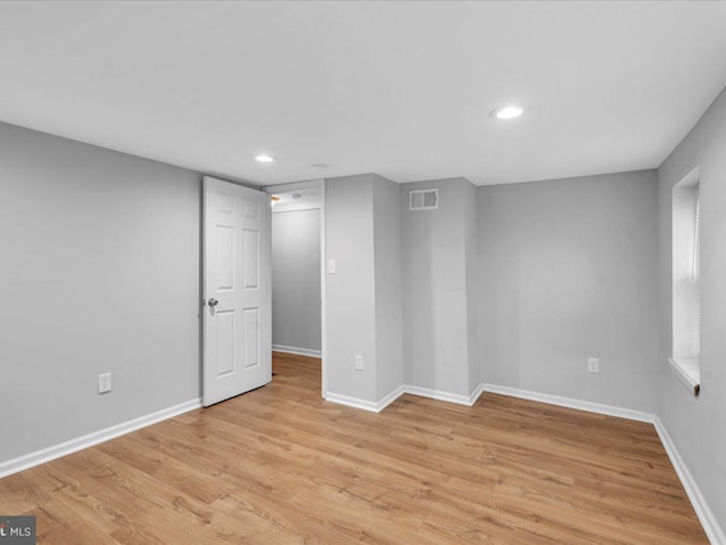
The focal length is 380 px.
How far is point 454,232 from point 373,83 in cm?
217

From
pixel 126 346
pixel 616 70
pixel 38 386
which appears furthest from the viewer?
pixel 126 346

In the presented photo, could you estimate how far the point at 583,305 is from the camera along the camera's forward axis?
357 cm

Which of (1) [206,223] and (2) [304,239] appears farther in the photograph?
(2) [304,239]

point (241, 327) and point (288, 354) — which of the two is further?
point (288, 354)

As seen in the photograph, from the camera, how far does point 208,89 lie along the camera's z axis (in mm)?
1795

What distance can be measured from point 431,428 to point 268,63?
281 cm

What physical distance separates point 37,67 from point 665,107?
2.98m

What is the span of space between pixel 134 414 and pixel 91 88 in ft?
7.80

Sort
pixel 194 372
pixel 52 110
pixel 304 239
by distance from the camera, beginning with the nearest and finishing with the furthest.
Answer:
pixel 52 110, pixel 194 372, pixel 304 239

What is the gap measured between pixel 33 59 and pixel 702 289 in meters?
3.33

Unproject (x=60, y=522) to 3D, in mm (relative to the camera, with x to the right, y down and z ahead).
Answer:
(-1536, 1269, 1899)

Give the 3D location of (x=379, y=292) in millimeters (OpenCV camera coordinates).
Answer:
(152, 191, 3570)

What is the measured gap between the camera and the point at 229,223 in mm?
3674

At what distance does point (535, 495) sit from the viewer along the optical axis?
2204 millimetres

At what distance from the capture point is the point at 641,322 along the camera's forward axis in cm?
334

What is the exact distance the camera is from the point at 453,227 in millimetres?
3678

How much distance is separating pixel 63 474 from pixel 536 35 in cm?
340

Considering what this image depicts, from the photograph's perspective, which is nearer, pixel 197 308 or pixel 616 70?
pixel 616 70

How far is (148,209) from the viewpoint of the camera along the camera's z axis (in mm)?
3062

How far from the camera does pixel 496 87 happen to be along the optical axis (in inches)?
70.0

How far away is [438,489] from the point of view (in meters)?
2.26

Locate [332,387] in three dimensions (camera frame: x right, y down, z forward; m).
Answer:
(-0.31, 1.13, 3.75)
